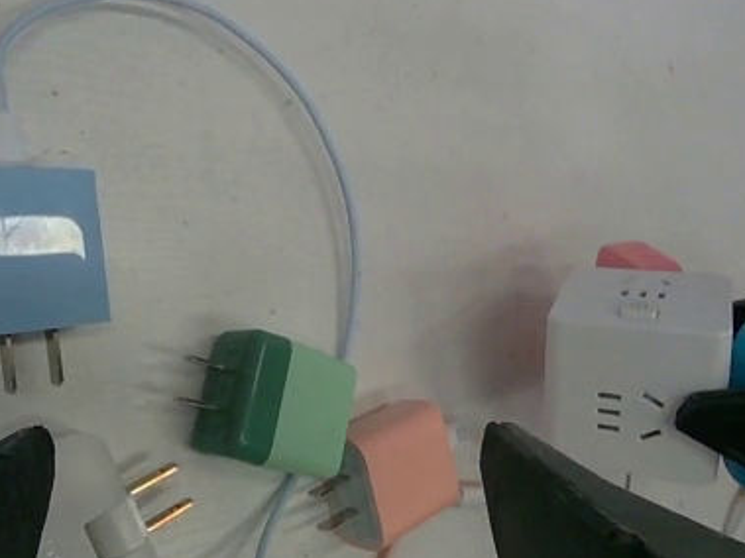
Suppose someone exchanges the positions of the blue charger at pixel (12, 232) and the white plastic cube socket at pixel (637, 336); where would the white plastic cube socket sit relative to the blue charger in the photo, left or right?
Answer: left
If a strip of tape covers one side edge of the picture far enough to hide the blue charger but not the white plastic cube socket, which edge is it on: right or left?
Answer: left
